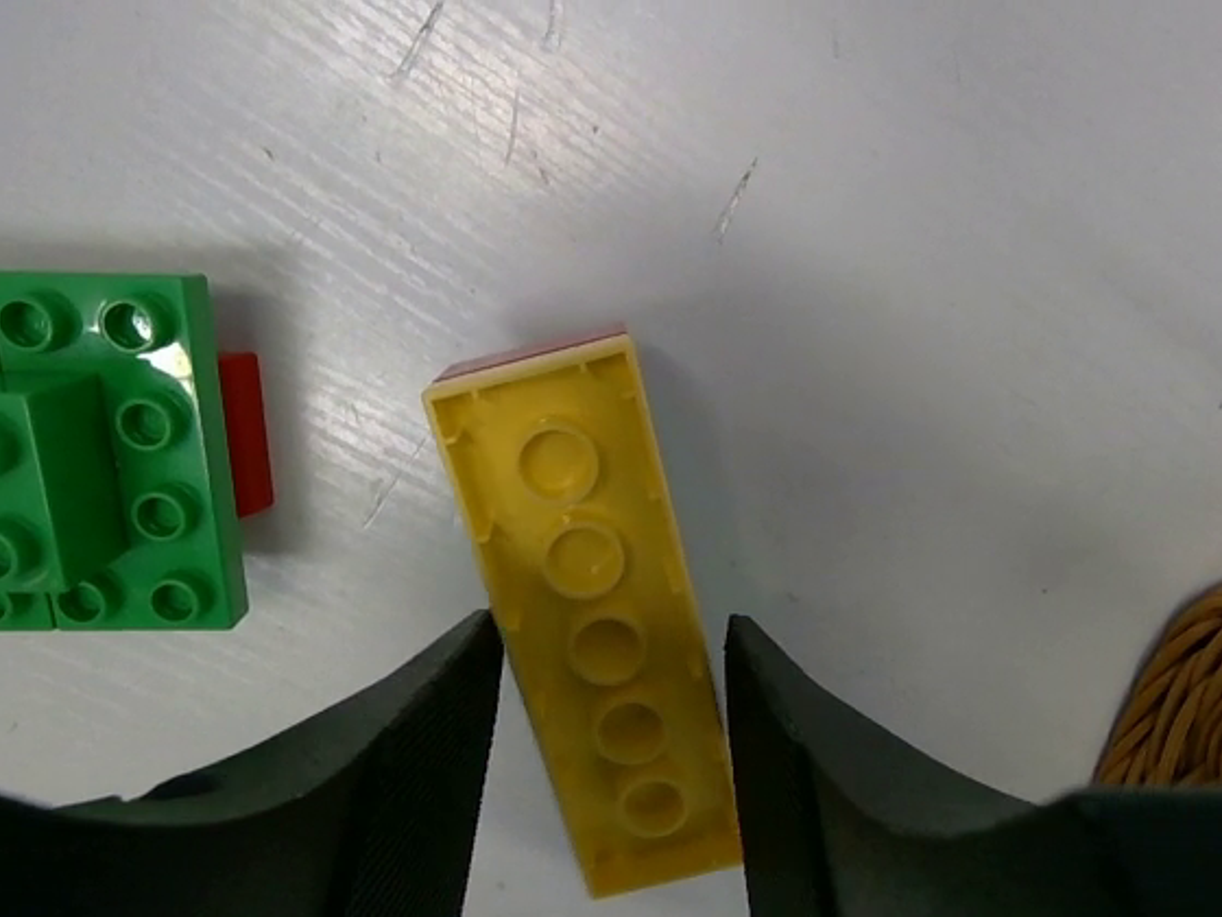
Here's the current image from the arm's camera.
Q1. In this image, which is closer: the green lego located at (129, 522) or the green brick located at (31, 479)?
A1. Closer: the green brick

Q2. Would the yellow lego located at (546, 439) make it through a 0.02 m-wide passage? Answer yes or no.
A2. no

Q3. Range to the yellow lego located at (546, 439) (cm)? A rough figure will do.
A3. 13 cm, roughly.

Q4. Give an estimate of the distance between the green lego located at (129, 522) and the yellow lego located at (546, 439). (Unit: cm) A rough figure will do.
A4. ~8 cm

